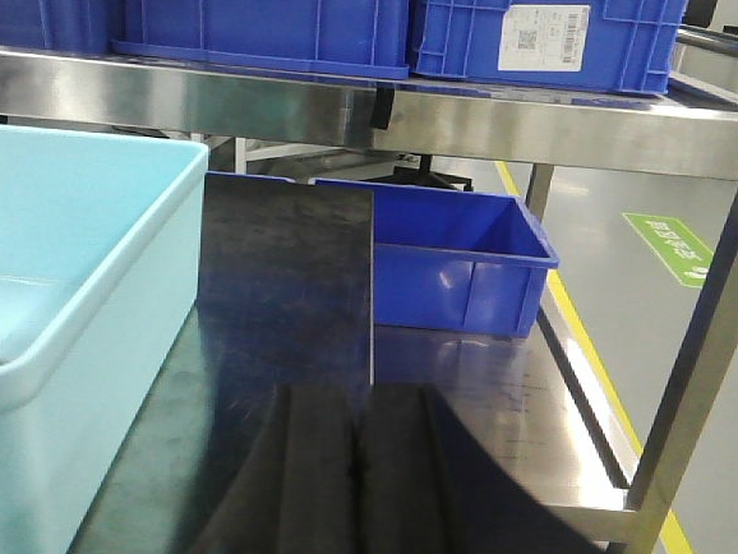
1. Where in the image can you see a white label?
(543, 35)
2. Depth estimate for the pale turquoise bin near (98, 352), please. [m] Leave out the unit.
0.234
